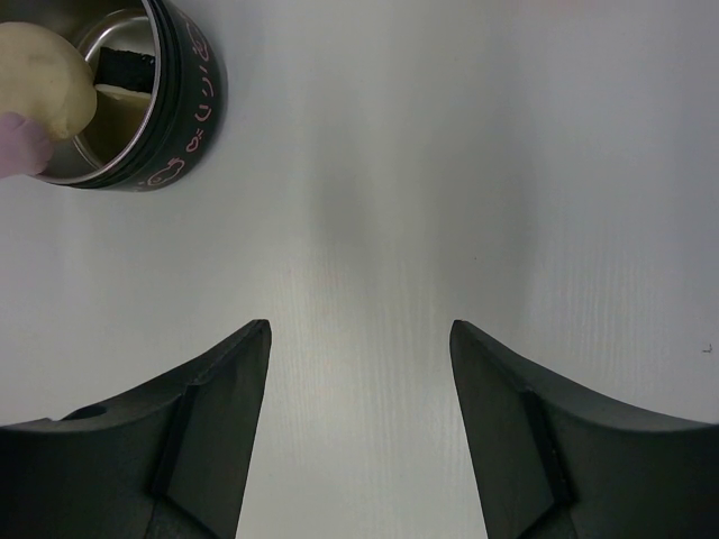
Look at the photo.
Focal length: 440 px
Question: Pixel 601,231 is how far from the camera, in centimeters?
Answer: ~23.0 centimeters

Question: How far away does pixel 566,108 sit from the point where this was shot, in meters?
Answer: ~0.228 meters

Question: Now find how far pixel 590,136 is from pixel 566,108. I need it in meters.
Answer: ~0.019 meters

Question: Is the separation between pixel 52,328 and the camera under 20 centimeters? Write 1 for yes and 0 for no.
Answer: 0

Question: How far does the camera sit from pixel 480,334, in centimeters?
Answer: ~12.6 centimeters

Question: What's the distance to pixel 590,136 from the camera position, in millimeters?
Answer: ~227 millimeters

